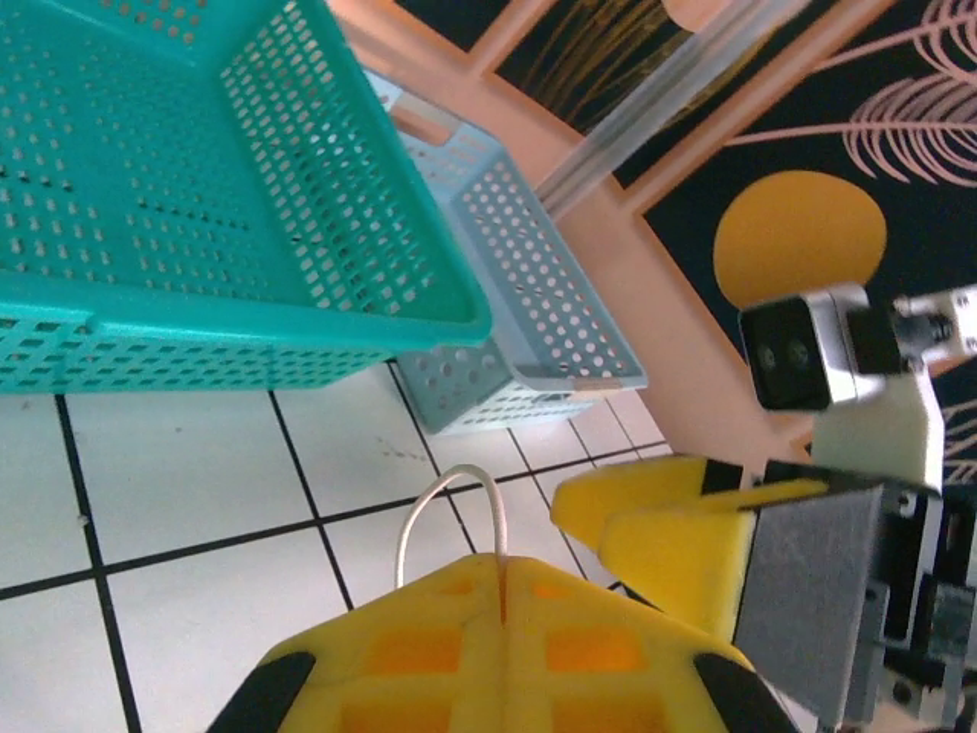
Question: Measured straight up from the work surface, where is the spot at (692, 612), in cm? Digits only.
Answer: 17.6

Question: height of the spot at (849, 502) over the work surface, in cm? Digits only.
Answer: 21.7

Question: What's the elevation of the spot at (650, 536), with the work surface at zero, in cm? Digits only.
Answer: 17.5

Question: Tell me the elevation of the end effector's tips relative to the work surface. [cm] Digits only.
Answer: 18.3

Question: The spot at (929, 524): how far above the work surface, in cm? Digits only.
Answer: 22.7

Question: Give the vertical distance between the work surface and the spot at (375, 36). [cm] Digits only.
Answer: 7.4

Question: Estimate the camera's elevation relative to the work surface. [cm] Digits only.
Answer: 24.8

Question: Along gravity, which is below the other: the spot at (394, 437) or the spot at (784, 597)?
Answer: spot at (394, 437)

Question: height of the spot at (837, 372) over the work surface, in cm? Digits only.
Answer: 22.8

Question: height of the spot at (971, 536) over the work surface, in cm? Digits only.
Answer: 23.3

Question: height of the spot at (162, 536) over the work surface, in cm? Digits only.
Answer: 0.0

